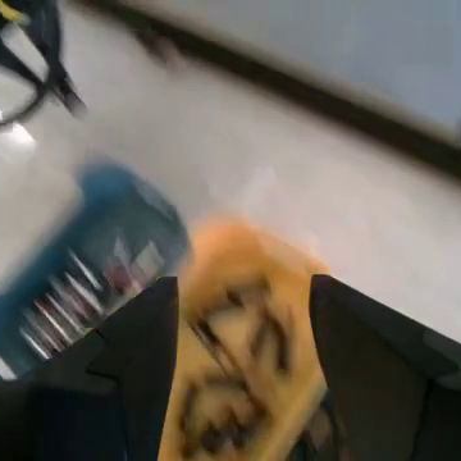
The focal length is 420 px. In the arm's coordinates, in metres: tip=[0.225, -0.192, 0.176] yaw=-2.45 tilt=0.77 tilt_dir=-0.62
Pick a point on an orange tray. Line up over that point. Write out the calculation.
Orange tray: at (246, 352)
Spot straight below the gripper: (289, 354)
Error right in the image: about -0.029 m
Error up in the image: about 0.002 m
Image right, in the arm's axes = (cos(yaw), sin(yaw)) = (cos(-2.45), sin(-2.45)) = (-0.770, -0.638)
Image up, in the arm's axes = (-sin(yaw), cos(yaw)) = (0.638, -0.770)
Move = error right * image right + error up * image up = -0.029 * (-0.770, -0.638) + 0.002 * (0.638, -0.770) = (0.024, 0.017) m
Target = tip + move = (0.225, -0.192) + (0.024, 0.017) = (0.249, -0.175) m
Length of the move = sqrt(0.024^2 + 0.017^2) = 0.029 m
Lined up to begin with (within 0.02 m)? 0.029 >= 0.02, so no
